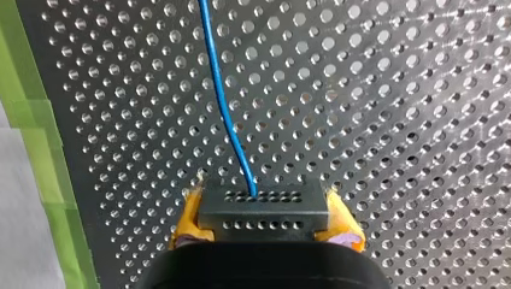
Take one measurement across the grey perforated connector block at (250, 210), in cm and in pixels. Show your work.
Real size ≈ 4.0 cm
Edge pixels: (199, 210), (327, 210)
Size in the image = 327 - 199 = 128 px
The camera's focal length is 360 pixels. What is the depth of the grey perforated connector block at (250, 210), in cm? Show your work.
Depth = focal length × real size / size in the image = 360 × 4.0 / 128 = 11.2 cm
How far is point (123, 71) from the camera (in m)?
0.311
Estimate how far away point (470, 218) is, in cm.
30.6
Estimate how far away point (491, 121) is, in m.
0.276
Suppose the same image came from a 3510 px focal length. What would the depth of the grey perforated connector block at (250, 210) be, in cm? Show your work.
Depth = focal length × real size / size in the image = 3510 × 4.0 / 128 = 109.7 cm
